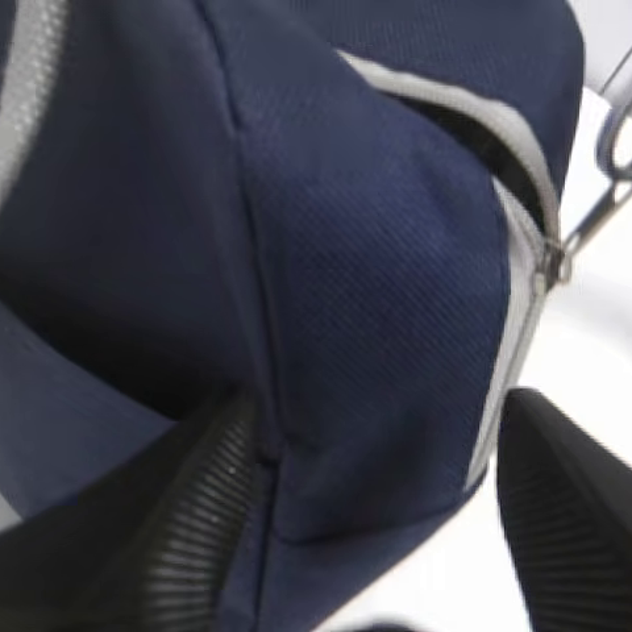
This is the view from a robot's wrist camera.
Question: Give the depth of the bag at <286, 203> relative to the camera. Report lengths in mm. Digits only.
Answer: 103

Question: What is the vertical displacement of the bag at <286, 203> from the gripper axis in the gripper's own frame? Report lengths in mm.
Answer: up 49

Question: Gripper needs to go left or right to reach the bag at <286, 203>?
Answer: left

